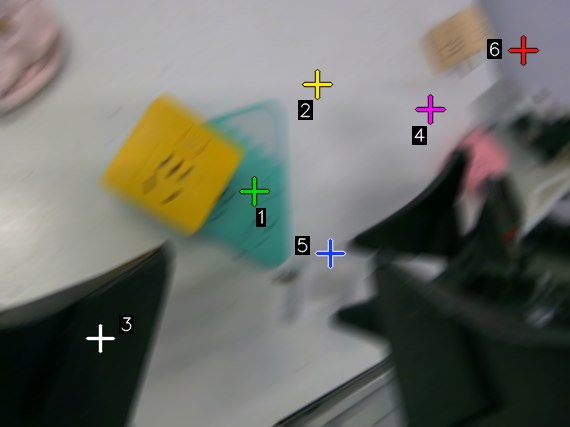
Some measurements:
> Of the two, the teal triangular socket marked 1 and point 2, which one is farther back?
Point 2.
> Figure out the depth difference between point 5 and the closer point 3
10.3 inches.
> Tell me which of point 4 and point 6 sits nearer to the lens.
Point 4.
